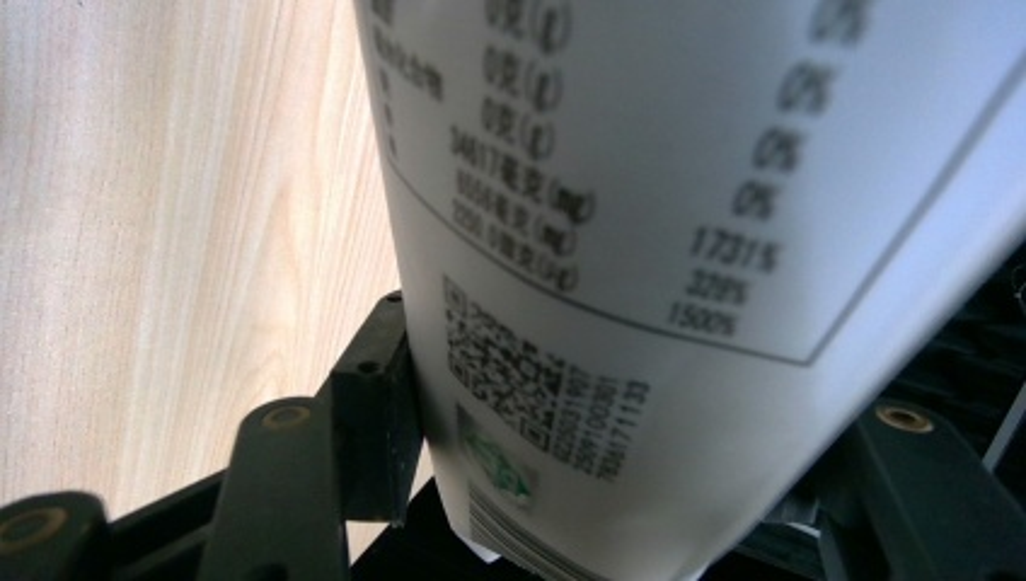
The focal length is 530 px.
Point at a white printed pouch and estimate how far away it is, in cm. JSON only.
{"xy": [630, 182], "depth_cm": 4.2}
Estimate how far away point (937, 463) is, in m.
0.062
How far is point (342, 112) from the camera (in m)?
0.222
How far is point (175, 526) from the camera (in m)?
0.067
